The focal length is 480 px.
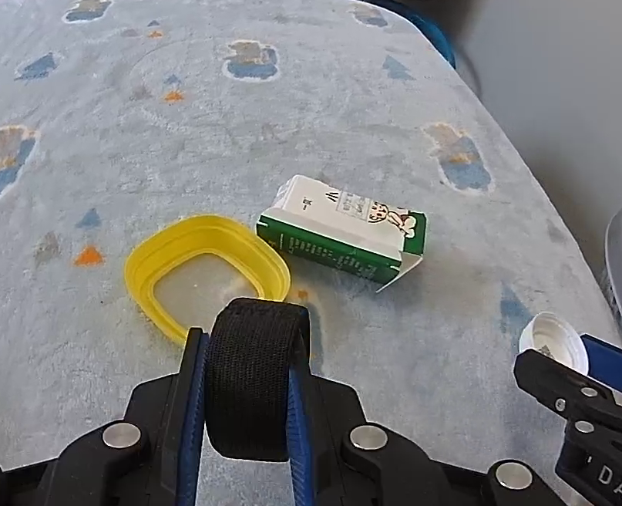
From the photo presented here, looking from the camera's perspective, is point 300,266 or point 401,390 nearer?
point 401,390

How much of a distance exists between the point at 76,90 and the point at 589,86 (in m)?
0.728

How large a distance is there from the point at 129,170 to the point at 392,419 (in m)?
0.215

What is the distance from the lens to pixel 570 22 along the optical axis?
652 mm

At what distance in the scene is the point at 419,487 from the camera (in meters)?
0.068

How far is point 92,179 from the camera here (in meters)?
0.272

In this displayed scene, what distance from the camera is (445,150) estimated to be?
0.367 m

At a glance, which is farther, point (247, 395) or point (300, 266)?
point (300, 266)

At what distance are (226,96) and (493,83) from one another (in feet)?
2.432

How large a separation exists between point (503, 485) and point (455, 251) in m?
0.232

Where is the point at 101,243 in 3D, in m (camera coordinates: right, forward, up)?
(-0.114, 0.241, 0.005)

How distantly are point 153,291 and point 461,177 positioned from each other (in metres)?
0.240

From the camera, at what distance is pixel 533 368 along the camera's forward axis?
0.184m

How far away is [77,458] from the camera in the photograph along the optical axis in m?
0.066

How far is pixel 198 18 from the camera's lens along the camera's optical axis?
0.467 meters

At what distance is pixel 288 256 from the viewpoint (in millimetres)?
261

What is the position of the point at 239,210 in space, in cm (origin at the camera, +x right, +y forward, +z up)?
(-4.2, 27.8, 2.5)

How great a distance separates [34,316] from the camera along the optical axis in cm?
20.2

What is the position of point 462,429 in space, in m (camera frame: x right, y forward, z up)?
(0.075, 0.210, -0.084)

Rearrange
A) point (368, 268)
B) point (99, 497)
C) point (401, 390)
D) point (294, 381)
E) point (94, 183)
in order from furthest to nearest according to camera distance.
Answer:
point (94, 183) → point (368, 268) → point (401, 390) → point (294, 381) → point (99, 497)

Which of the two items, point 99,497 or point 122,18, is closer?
point 99,497

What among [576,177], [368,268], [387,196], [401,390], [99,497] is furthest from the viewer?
[576,177]

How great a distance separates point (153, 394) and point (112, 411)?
11.3 centimetres
